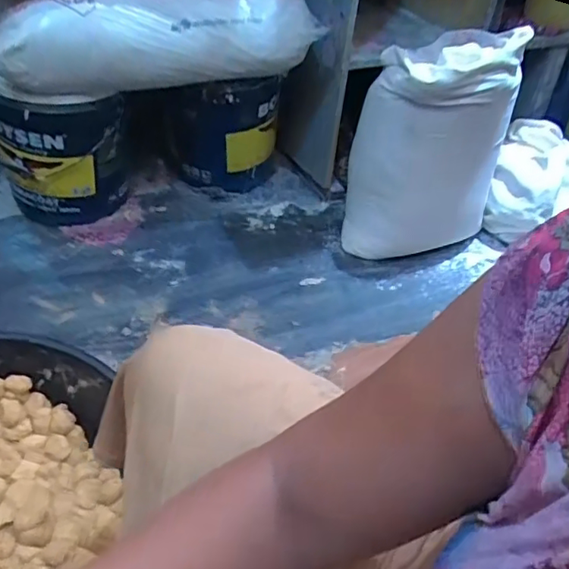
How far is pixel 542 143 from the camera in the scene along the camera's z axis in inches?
48.87

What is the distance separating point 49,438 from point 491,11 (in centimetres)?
110.2

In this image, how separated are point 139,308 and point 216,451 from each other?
2.369ft

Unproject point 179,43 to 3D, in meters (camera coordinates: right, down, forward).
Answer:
(-0.190, -0.435, 1.028)

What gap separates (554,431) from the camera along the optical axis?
23.2 centimetres

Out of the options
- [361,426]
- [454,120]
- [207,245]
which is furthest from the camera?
[207,245]

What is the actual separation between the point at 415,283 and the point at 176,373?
83.0cm

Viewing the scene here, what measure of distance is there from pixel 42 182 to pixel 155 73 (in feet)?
1.103

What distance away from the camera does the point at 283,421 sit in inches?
19.35

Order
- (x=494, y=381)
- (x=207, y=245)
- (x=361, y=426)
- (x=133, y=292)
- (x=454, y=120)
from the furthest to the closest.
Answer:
(x=207, y=245) > (x=133, y=292) > (x=454, y=120) > (x=361, y=426) > (x=494, y=381)

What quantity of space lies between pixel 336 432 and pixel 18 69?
960 millimetres

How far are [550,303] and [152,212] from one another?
1.207m

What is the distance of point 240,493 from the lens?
36.5cm

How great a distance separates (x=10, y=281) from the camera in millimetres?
1149

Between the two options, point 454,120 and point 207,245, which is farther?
point 207,245

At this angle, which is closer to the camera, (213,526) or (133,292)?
(213,526)

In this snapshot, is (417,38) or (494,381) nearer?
(494,381)

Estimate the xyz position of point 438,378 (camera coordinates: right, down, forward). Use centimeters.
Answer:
(8.9, 5.5, 33.0)

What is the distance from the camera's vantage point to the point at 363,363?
3.448 feet

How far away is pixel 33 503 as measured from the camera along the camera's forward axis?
77.9 cm

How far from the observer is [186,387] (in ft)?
1.602

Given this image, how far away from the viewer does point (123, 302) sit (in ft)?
3.789

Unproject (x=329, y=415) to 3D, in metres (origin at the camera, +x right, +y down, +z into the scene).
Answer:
(0.029, 0.083, 0.361)
